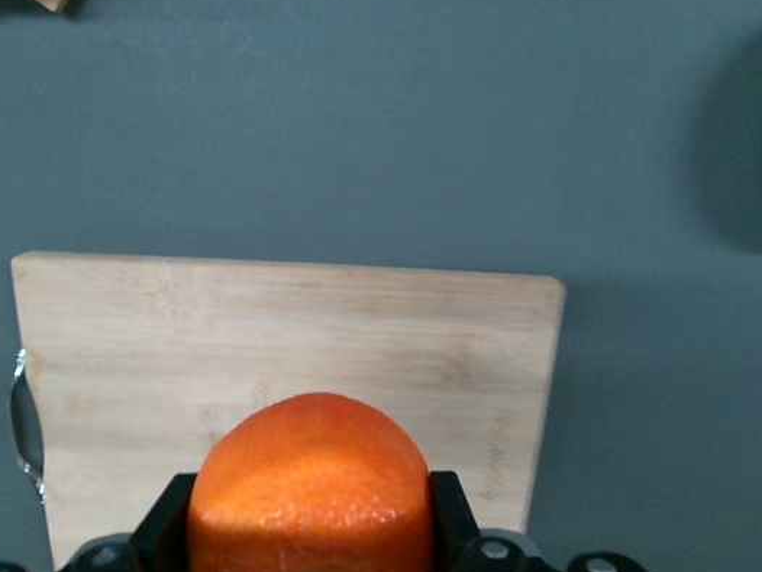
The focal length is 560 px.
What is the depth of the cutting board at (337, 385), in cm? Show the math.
Physical size ≈ 32.8 cm
Edge pixels: (39, 409), (551, 369)
Size in pixels = √((551 − 39)² + (409 − 369)²) = 514 px
Distance from the camera = focal length × physical size ÷ size in pixels = 560 × 32.8 ÷ 514 = 35.7 cm
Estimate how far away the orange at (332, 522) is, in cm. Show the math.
Physical size ≈ 5.8 cm
Edge pixels: (189, 522), (430, 522)
Size in pixels = 430 − 189 = 241 px
Distance from the camera = focal length × physical size ÷ size in pixels = 560 × 5.8 ÷ 241 = 13.5 cm
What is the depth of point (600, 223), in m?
0.336
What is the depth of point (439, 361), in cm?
34.6
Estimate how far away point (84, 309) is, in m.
0.340
